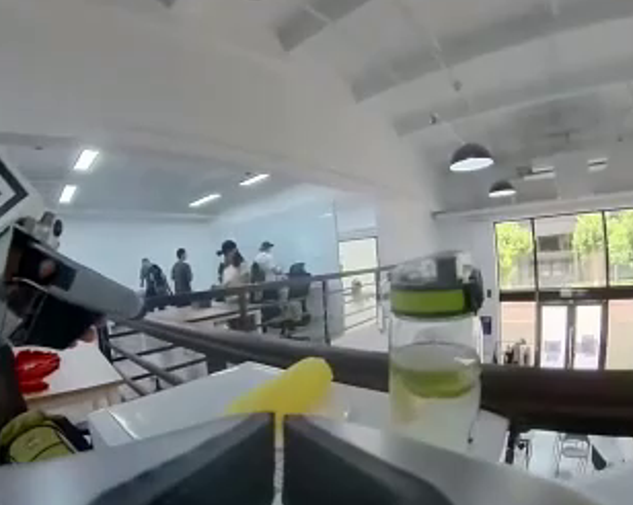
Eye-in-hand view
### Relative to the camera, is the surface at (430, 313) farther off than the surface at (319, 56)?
no

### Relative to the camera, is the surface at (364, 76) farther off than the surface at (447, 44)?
yes

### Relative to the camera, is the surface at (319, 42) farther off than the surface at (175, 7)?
yes

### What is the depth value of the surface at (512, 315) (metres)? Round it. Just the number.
6.7

